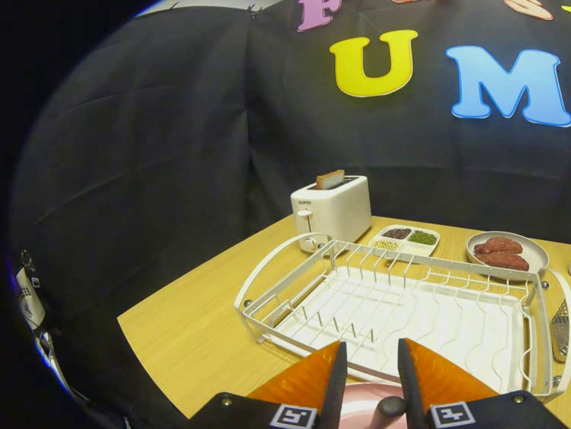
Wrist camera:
What's the distance from my viewpoint to the spot at <304, 79> in meters? Looks like 0.872 m.
Estimate the camera's range to the spot at <388, 230>. [meters] About 0.649 m.
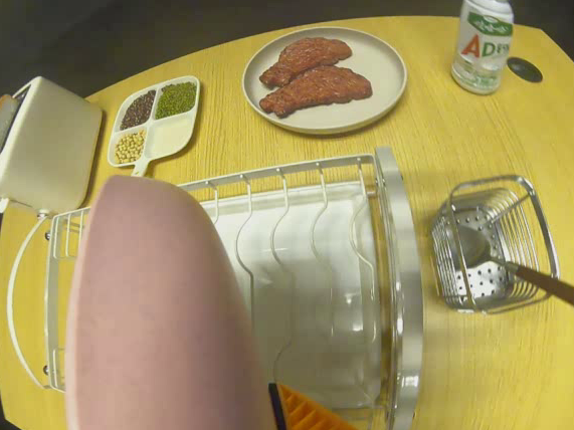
What's the distance from my viewpoint to the spot at <26, 140> in meters? Looks like 0.341 m.
Estimate the camera's range to the spot at <276, 314>. [meters] About 0.311 m.
